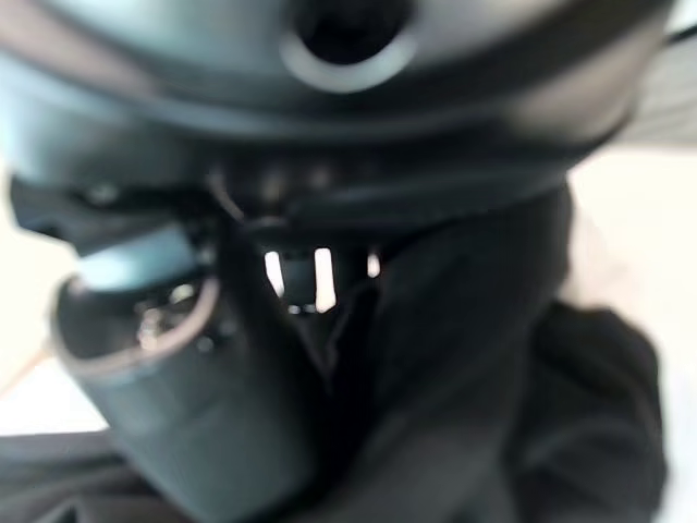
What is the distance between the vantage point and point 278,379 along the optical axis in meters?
0.086

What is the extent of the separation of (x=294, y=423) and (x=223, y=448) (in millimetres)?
18

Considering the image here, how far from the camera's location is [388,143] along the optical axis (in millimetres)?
65

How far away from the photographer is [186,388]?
0.245 ft

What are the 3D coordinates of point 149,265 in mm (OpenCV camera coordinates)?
(-45, -2, 75)

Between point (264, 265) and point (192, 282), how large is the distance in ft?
0.063

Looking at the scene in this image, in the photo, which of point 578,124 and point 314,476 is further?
point 314,476

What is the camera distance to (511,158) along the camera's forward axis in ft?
0.229

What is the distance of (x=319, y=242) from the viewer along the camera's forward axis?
89 mm

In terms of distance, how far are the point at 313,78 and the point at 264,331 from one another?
58 mm

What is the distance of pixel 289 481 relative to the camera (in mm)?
90

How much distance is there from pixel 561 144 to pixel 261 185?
0.063 metres

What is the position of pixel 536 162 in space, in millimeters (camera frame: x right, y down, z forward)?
(40, -23, 70)

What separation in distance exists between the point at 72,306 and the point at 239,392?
4.5 centimetres

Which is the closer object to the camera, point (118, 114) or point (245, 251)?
point (118, 114)

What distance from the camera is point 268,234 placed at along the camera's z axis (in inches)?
3.31

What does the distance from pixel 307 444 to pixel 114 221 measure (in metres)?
0.073

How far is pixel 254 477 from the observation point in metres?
0.086

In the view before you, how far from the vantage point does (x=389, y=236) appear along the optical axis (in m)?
0.091

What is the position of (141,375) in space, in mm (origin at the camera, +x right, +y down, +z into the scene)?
(-46, 23, 73)
